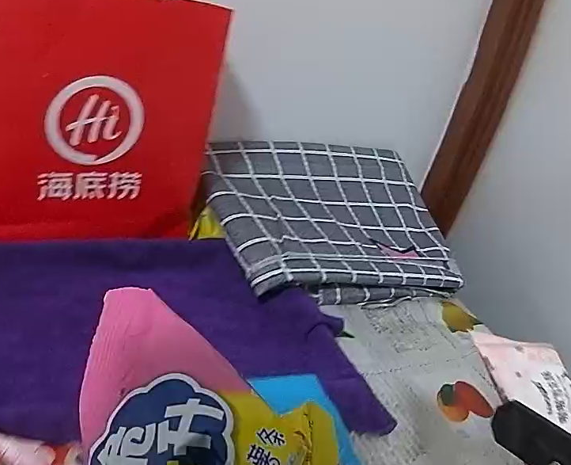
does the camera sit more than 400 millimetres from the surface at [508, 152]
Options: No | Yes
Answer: Yes
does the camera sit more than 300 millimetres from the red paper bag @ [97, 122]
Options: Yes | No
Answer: Yes
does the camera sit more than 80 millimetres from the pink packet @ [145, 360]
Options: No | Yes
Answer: Yes
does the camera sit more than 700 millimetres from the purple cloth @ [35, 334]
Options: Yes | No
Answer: No
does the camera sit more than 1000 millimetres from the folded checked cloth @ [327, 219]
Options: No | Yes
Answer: No
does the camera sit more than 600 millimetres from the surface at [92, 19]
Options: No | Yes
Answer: No
